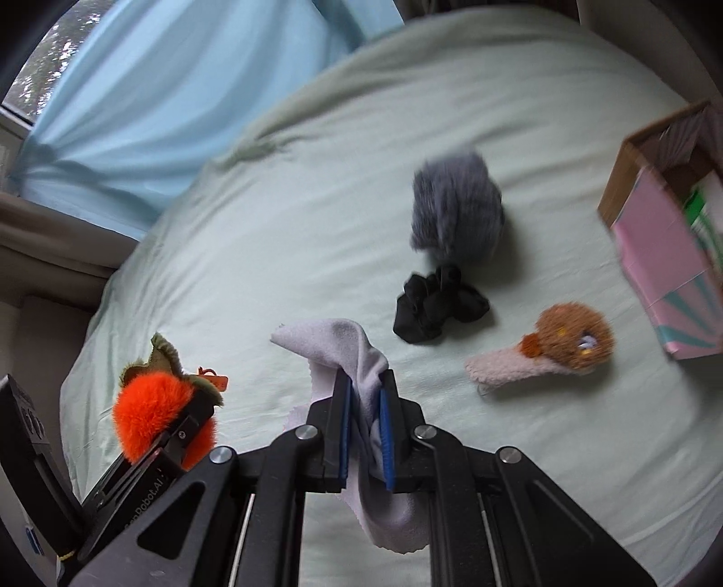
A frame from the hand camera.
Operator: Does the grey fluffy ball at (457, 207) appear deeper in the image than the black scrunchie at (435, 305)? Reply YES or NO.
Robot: NO
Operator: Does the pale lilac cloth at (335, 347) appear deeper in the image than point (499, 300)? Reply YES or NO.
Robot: NO
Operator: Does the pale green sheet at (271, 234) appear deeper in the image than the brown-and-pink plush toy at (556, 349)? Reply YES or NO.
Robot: YES
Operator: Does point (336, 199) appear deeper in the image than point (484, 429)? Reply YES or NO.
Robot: YES
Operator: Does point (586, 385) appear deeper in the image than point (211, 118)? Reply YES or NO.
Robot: NO
